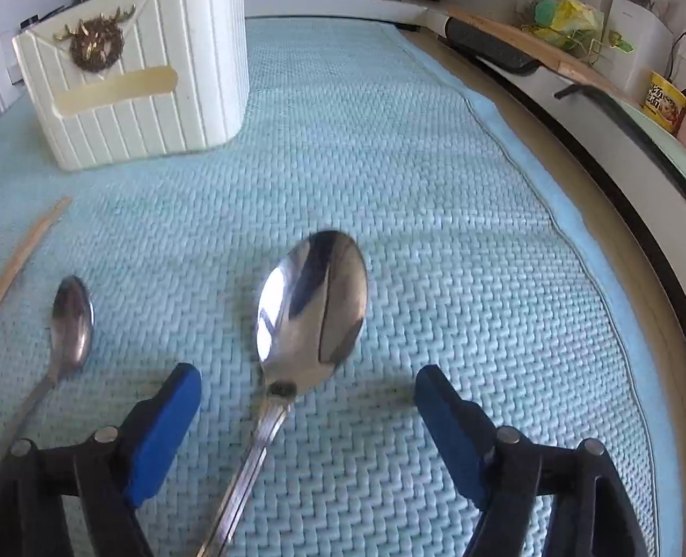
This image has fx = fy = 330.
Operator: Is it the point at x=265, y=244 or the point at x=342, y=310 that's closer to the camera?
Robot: point at x=342, y=310
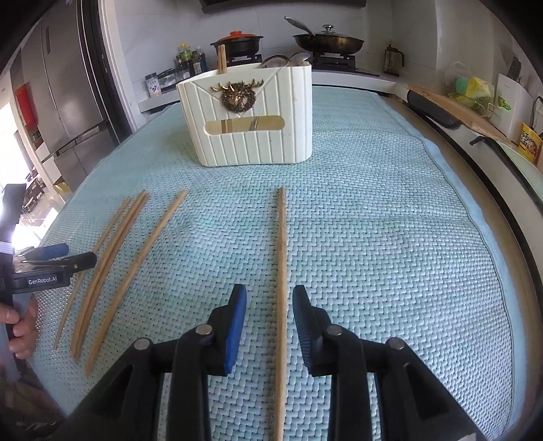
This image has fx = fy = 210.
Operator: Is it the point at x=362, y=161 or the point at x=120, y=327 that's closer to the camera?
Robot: point at x=120, y=327
